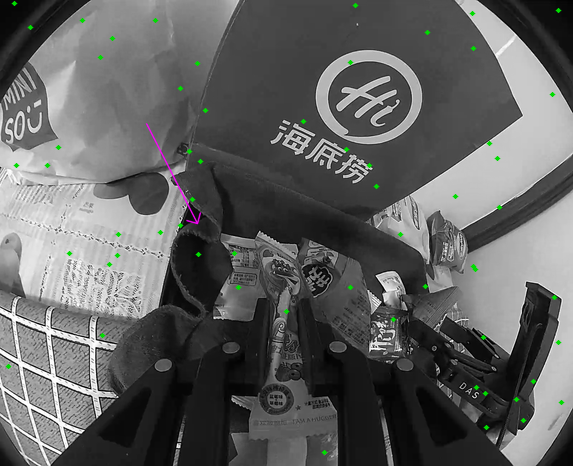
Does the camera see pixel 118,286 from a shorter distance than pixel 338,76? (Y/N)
N
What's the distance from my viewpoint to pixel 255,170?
Roughly 19.6 cm
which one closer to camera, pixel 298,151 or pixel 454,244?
Pixel 298,151
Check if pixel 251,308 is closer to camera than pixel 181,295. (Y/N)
N
